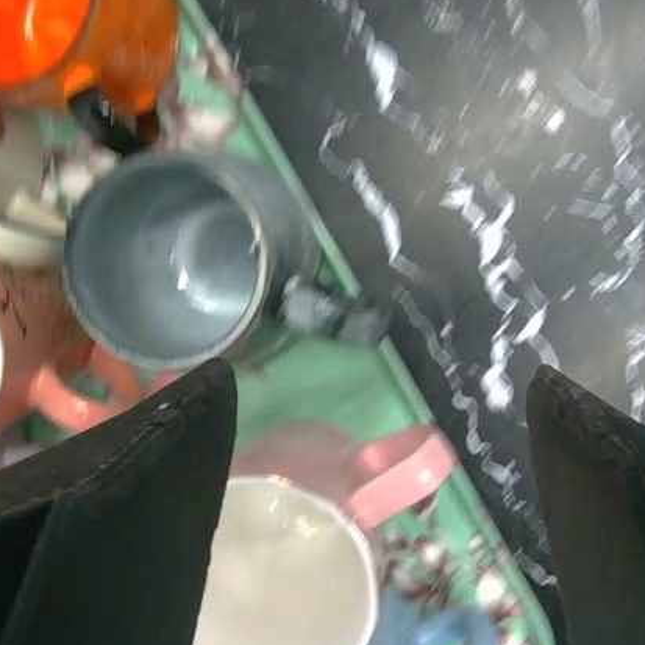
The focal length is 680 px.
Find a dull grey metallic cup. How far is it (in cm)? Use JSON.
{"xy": [192, 247], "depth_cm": 33.2}
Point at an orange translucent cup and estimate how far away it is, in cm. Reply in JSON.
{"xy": [30, 0], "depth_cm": 27.5}
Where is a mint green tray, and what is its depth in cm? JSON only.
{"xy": [344, 384], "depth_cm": 33.2}
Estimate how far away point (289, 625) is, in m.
0.227
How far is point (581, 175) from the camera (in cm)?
31.9
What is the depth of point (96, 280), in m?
0.254
